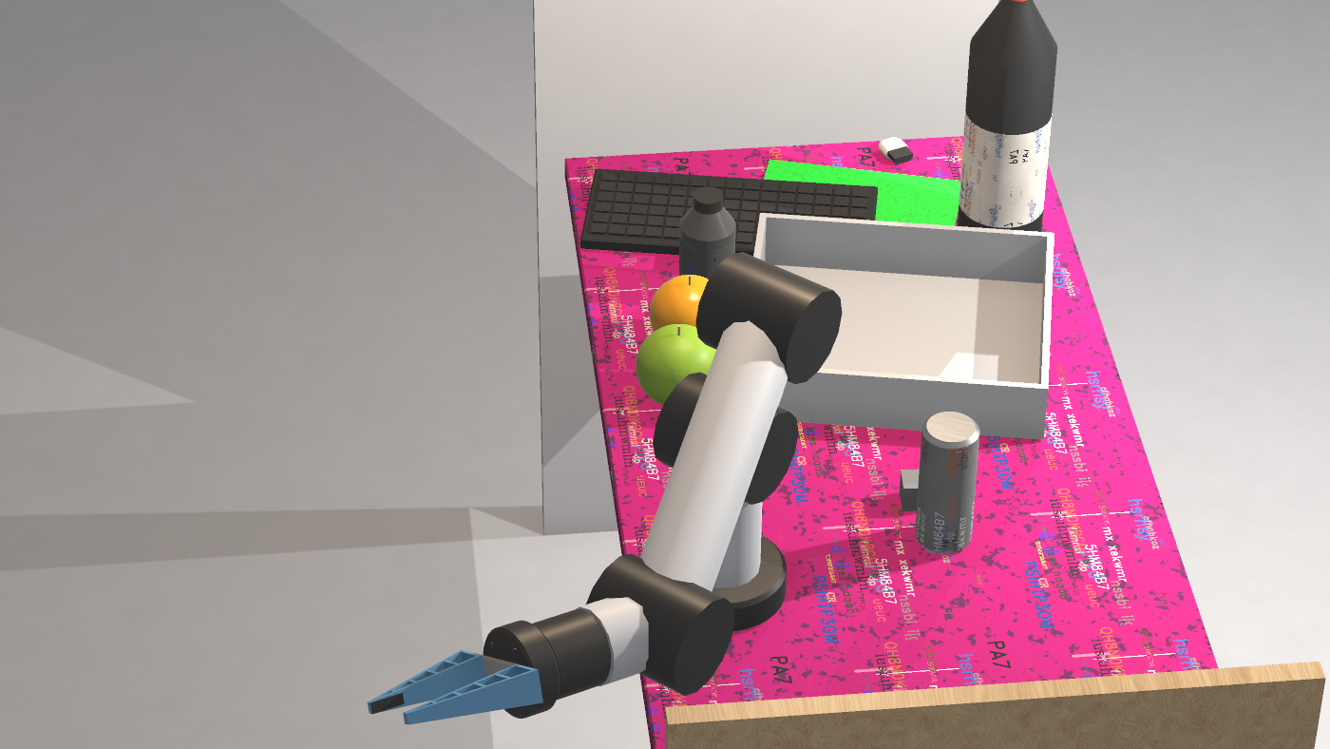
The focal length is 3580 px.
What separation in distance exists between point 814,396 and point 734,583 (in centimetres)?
29.0

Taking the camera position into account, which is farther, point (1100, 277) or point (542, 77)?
point (1100, 277)

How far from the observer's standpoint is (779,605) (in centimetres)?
326.9

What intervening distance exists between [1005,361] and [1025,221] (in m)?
0.193

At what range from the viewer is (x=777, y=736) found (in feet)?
9.429

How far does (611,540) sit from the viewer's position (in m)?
4.543

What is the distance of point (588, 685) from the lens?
294.5 cm

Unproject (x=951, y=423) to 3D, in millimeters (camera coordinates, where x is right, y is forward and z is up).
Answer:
(262, 3278, -45)

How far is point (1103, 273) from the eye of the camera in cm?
500.0

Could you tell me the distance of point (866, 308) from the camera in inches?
142.86

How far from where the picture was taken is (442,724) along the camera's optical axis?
4.276m

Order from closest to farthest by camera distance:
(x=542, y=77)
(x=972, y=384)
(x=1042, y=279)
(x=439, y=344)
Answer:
(x=972, y=384)
(x=1042, y=279)
(x=542, y=77)
(x=439, y=344)

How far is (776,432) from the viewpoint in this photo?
315.1cm

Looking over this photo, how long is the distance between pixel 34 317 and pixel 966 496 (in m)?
1.978

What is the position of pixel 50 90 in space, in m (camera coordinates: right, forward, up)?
(-0.918, 5.345, 0.424)

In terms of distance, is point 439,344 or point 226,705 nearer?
point 226,705

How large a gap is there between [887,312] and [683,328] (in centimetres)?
25.1
